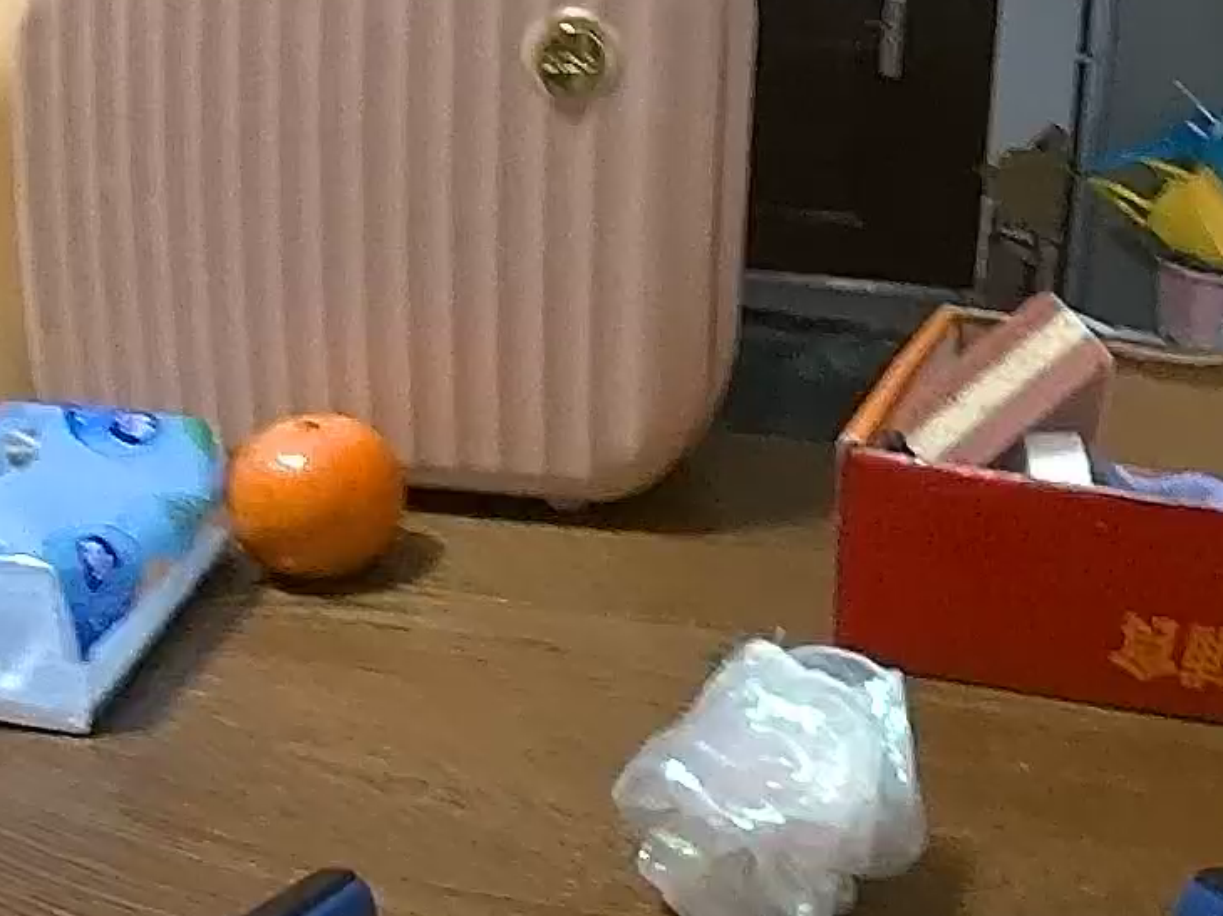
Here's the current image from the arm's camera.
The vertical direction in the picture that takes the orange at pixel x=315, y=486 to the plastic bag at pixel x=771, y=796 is down.
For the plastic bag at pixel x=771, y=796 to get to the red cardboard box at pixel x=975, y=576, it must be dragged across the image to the right.
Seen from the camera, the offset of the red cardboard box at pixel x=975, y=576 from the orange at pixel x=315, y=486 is 21.7 centimeters right, 3.1 centimeters down and 3.9 centimeters back.
